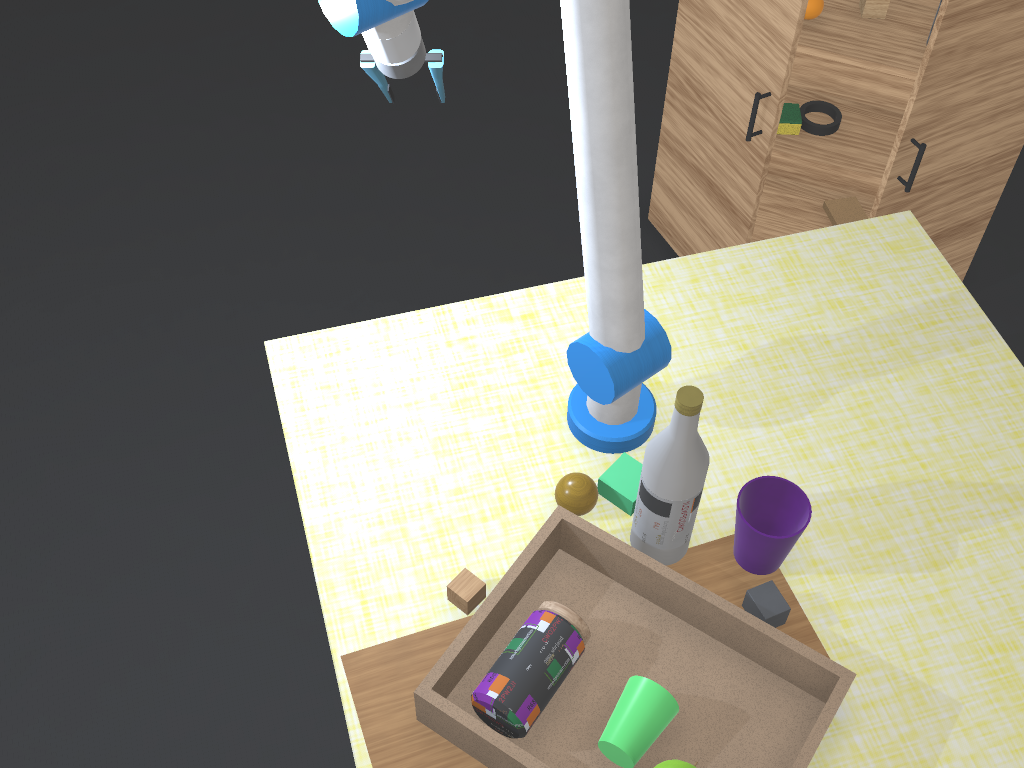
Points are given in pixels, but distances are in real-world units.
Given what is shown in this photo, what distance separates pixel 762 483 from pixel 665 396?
10.04 inches

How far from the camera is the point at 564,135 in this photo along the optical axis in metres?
3.211

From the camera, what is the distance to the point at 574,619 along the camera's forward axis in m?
1.395

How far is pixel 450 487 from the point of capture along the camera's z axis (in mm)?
1596

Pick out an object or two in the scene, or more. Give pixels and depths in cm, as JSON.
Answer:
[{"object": "ball", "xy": [576, 493], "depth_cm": 153.0}, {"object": "jar", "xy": [531, 669], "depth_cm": 134.9}]

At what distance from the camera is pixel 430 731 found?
1383 mm

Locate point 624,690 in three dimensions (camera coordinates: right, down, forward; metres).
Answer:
(0.128, 0.350, 1.368)

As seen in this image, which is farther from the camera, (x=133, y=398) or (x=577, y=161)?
(x=133, y=398)

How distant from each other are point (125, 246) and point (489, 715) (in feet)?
6.400

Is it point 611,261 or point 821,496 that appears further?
point 821,496

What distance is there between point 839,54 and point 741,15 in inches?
11.01

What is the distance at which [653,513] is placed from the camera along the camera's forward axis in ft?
4.732

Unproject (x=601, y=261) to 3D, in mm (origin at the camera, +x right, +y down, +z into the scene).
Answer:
(106, -145, 1421)

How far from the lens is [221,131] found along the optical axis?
319.8 centimetres

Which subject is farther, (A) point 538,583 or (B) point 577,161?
(A) point 538,583

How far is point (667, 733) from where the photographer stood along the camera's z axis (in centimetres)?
138.3

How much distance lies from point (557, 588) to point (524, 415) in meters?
0.277

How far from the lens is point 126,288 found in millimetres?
2835
